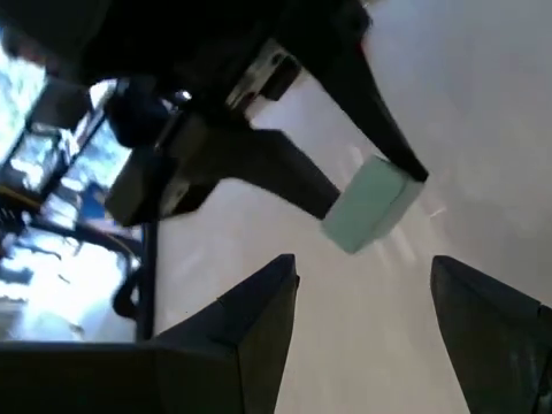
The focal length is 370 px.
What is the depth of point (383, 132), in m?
0.133
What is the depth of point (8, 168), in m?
2.963
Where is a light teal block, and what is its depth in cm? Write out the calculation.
Pixel: (381, 193)
Edges: (341, 246), (398, 169)
Apparent size = √((398 - 341)² + (246 - 169)²) = 96 px
Physical size ≈ 3.3 cm
Distance from the camera = focal length · physical size / apparent size = 370 · 3.3 / 96 = 12.7 cm
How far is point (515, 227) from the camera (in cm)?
24.0
